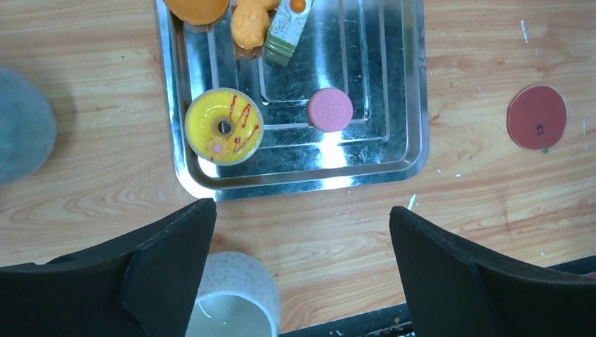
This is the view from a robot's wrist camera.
Q1. If you index the photo as a matrix with rows counted from the top, does the off-white mug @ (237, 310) sit in a later row than the yellow doughnut?
A1. yes

Q2. After rotating the image 180 degrees, would the yellow doughnut be shown lower than the off-white mug?
A2. yes

